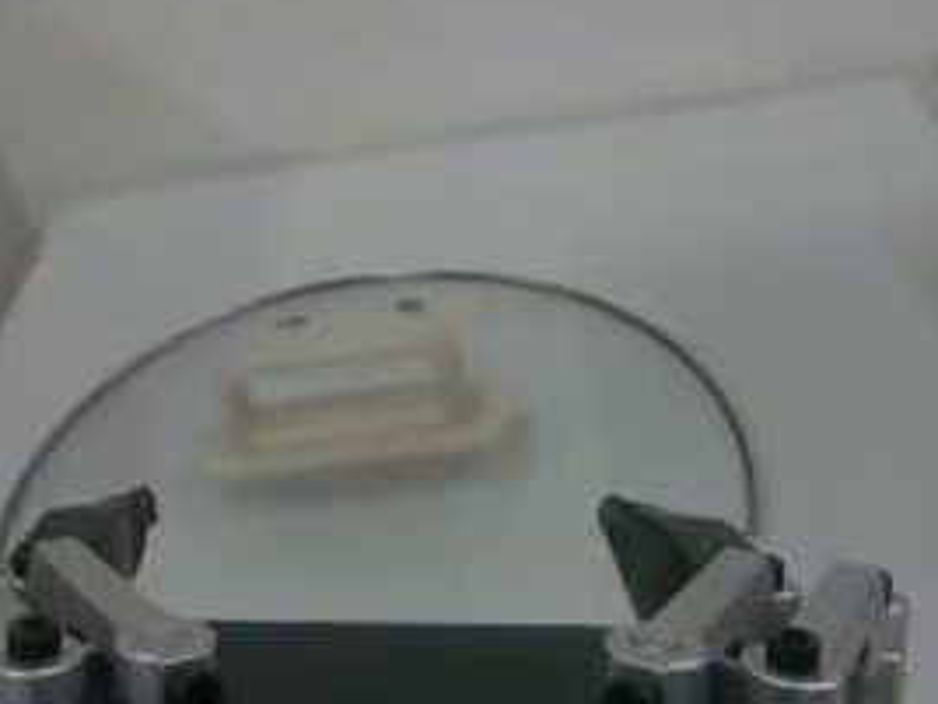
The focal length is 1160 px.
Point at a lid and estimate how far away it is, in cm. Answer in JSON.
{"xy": [383, 436], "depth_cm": 39.8}
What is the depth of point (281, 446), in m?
0.405
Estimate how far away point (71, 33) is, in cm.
65.6
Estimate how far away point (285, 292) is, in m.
0.558
